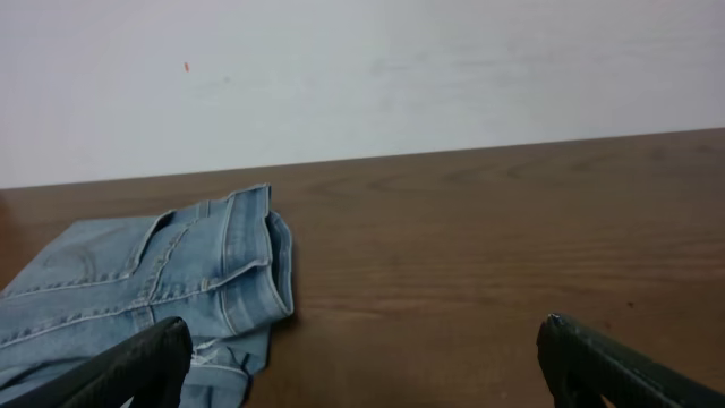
The denim at (193,264) on the left side of the tool?

Yes

gripper pushed 80mm where it points... still short of the denim at (193,264)?

Yes

